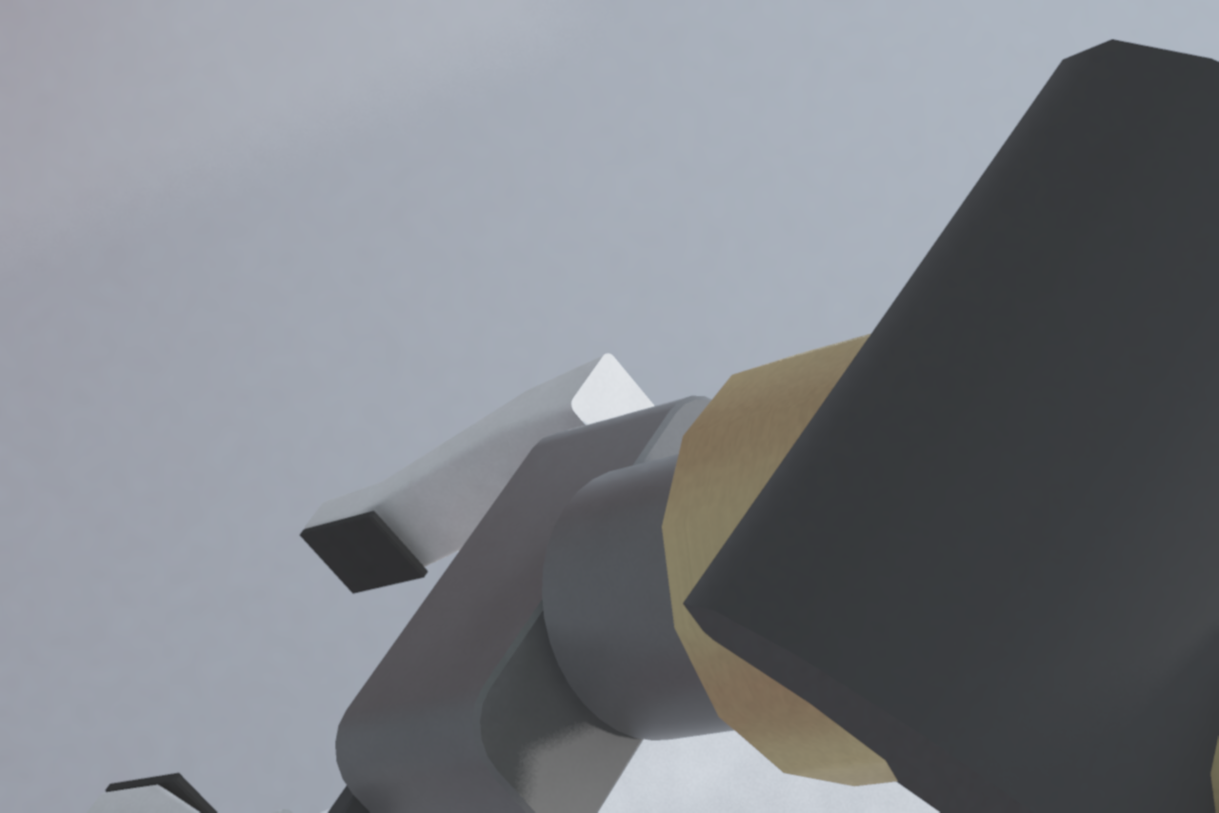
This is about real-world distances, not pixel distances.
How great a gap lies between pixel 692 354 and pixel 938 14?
0.254 m

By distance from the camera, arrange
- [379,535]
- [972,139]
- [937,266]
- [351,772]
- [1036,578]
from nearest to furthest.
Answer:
[1036,578]
[937,266]
[351,772]
[379,535]
[972,139]

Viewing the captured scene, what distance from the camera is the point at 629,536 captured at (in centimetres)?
50.2

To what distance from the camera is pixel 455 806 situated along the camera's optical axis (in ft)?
1.714

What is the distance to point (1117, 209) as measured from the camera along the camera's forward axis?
41.4 cm

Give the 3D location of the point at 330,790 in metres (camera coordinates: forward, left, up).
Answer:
(1.622, 0.160, -0.220)

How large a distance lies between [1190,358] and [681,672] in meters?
0.130

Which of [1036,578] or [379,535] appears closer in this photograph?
[1036,578]

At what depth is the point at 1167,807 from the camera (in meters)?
0.397

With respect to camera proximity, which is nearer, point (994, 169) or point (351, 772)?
point (994, 169)

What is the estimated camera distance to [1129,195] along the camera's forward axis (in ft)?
1.358

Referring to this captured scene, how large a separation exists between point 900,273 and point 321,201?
345 mm

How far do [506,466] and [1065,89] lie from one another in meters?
0.216

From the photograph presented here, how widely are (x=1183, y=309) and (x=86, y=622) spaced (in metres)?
1.300

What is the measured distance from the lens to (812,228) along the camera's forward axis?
1673 millimetres

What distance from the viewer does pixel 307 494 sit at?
1.649 meters

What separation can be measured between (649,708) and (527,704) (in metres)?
0.023

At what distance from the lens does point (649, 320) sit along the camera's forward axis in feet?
5.460

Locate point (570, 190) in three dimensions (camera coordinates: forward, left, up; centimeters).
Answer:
(167.7, 2.3, 12.8)

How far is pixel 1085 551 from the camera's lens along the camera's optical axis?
1.303 feet

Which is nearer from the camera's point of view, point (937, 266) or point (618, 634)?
point (937, 266)

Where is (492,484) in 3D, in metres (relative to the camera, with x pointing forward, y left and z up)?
(0.630, 0.026, -0.017)

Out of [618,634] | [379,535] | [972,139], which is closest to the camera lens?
[618,634]
